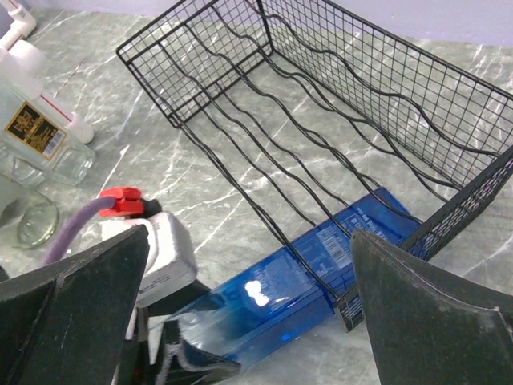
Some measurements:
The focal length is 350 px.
If the rack seen at (442, 126) were picked up and set down at the bottle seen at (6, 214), it would have traveled across the image to the left.
Vertical direction in the photo, the bottle to the rack seen at (442, 126): up.
